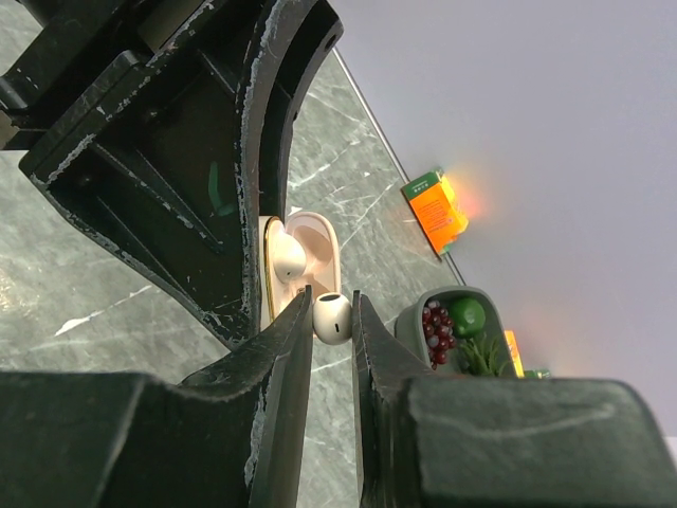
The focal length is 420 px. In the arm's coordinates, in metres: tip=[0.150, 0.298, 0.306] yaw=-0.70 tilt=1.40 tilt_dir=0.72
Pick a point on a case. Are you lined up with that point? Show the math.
Case: at (317, 241)
Where the gripper would land if lowered vertically: (331, 303)
Gap right in the image ≈ -0.002 m
Gap up in the image ≈ 0.027 m
Image right, in the arm's axes = (cos(yaw), sin(yaw)) = (cos(-0.70), sin(-0.70)) = (0.765, -0.644)
Image up, in the arm's axes = (-sin(yaw), cos(yaw)) = (0.644, 0.765)
Move = gap right · image right + gap up · image up = -0.002 · (0.765, -0.644) + 0.027 · (0.644, 0.765) = (0.016, 0.022) m
Target = tip + move = (0.150, 0.298) + (0.016, 0.022) = (0.166, 0.320) m
Length of the move = √(0.016² + 0.022²) = 0.027 m
Lined up (within 0.02 m)? 0.027 ≥ 0.02, so no
